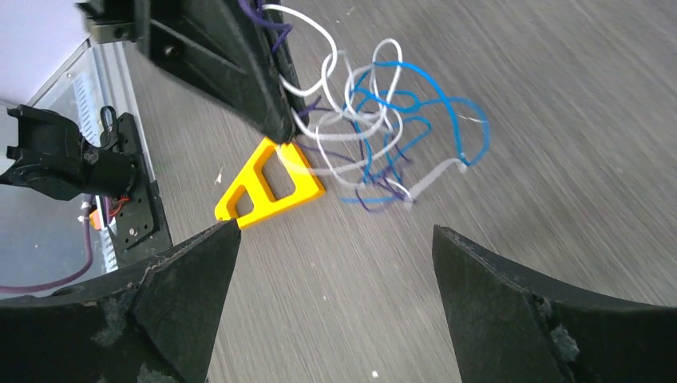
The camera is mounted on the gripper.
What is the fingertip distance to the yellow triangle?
24.9 cm
